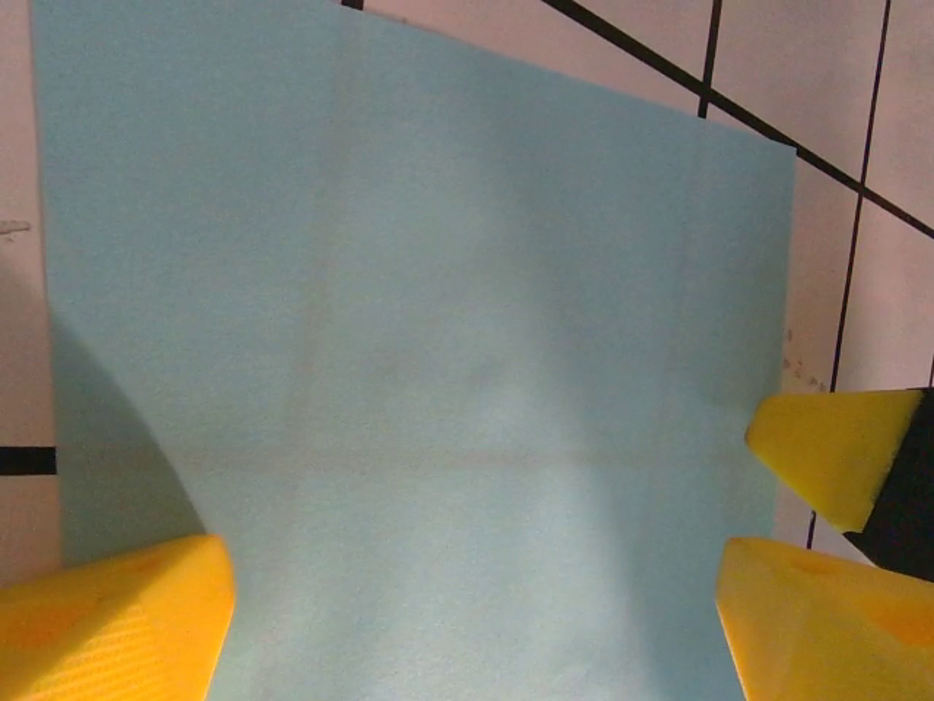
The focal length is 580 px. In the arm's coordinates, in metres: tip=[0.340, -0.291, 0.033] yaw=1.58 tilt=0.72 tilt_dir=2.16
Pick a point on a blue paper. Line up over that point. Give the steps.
Blue paper: at (416, 307)
Going straight down, the gripper lands at: (398, 519)
Error right in the picture ≈ 0.003 m
Error up in the picture ≈ 0.042 m
Picture right, in the arm's axes = (cos(yaw), sin(yaw)) = (cos(1.58), sin(1.58)) = (-0.009, 1.000)
Picture up, in the arm's axes = (-sin(yaw), cos(yaw)) = (-1.000, -0.009)
Move = error right * picture right + error up * picture up = 0.003 * (-0.009, 1.000) + 0.042 * (-1.000, -0.009) = (-0.042, 0.003) m
Target = tip + move = (0.340, -0.291) + (-0.042, 0.003) = (0.298, -0.288) m
Distance to move = sqrt((-0.042)^2 + 0.003^2) = 0.042 m
Already lined up (within 0.02 m)? 0.042 >= 0.02, so no
